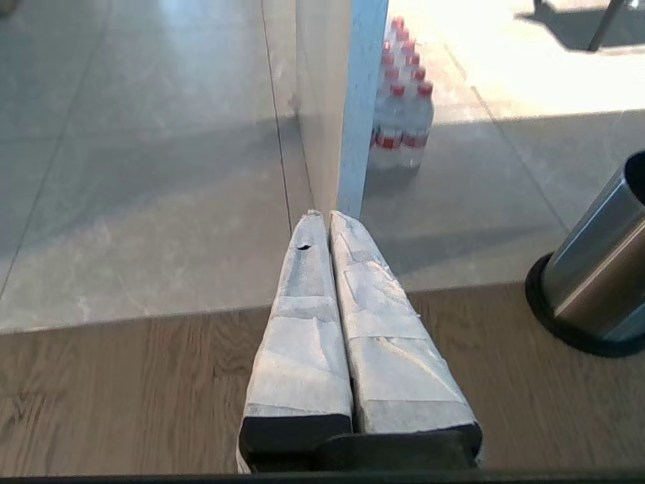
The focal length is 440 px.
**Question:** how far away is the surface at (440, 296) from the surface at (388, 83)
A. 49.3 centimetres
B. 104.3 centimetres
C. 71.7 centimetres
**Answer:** A. 49.3 centimetres

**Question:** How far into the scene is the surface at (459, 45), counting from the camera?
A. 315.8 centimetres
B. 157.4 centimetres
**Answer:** B. 157.4 centimetres

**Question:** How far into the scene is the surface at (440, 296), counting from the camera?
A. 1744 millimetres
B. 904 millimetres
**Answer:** B. 904 millimetres

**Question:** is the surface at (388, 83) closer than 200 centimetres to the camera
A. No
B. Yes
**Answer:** B. Yes

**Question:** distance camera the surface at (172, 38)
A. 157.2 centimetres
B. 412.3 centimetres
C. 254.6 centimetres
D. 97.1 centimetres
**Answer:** A. 157.2 centimetres

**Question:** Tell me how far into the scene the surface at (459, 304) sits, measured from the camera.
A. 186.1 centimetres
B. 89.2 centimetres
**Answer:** B. 89.2 centimetres

